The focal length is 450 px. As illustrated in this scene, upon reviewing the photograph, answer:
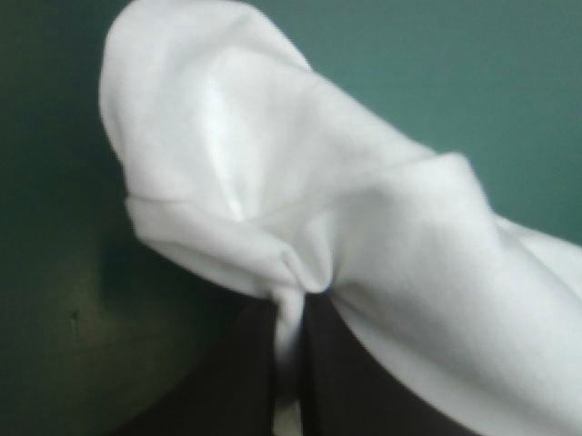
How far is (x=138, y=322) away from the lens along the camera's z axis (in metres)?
0.13

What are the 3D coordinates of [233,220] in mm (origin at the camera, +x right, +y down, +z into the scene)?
(-14, 6, 112)

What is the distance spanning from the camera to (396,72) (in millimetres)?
124

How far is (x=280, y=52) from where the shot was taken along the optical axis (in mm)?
117

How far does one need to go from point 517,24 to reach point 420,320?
8.4 centimetres

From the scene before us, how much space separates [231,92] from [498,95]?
0.240ft

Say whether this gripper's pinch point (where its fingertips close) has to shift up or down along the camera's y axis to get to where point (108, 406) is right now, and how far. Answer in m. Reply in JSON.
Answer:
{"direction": "down", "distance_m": 0.030}

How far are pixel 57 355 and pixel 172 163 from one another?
2.73 inches

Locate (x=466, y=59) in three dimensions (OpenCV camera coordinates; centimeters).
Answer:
(4.9, -3.7, 12.4)

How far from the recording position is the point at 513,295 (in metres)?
0.10

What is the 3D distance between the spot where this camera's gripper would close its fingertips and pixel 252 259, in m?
0.02

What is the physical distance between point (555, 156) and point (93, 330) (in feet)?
0.46

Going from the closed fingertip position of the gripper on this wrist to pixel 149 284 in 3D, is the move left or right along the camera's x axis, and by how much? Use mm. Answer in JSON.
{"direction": "left", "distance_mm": 41}

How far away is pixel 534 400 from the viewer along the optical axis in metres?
0.10

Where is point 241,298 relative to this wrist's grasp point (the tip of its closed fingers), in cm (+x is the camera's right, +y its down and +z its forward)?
(-1.5, -0.2, 0.9)

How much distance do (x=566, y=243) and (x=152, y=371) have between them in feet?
0.40

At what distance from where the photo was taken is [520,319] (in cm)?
10.3

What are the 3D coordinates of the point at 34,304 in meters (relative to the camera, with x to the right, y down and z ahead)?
(-0.072, 0.031, 0.129)

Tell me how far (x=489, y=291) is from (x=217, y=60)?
8.5 cm

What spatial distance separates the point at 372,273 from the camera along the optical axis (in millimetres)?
107

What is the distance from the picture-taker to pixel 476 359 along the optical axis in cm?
10.5

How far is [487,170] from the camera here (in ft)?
0.42
